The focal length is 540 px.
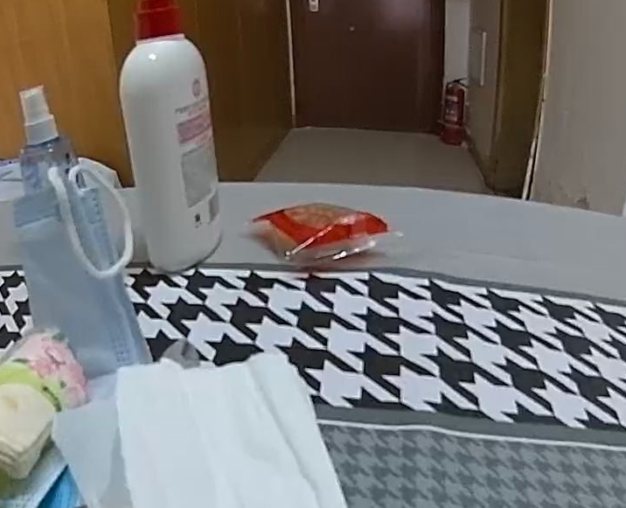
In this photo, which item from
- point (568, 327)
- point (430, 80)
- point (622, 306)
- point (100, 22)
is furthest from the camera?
point (430, 80)

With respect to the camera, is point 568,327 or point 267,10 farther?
point 267,10

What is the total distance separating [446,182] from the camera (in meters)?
2.811

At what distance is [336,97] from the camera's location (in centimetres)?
372.7

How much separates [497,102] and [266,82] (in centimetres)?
127.4

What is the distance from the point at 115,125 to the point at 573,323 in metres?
1.334

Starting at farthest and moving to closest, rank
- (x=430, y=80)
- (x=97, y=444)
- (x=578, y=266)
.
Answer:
(x=430, y=80)
(x=578, y=266)
(x=97, y=444)

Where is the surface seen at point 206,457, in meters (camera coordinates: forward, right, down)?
(0.157, -0.033, 0.064)

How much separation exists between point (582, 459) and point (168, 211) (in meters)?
0.257

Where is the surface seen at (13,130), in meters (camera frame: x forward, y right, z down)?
(1.398, -0.858, -0.421)

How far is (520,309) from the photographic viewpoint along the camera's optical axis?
0.965ft

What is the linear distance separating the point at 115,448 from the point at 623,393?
0.764 feet

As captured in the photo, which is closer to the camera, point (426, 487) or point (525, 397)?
point (426, 487)

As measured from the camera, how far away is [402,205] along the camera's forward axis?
0.426 meters

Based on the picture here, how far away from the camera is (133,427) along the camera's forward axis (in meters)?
0.157

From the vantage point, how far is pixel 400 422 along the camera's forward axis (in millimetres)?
212

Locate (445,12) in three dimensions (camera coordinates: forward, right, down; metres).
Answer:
(3.348, 0.911, -1.702)

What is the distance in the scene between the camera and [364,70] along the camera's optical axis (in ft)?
11.871

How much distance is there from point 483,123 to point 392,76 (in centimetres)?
94.8

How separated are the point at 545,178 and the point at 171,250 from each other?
70.47 inches

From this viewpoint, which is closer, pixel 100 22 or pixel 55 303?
pixel 55 303

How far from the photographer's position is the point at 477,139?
3119mm

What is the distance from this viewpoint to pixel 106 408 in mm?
164
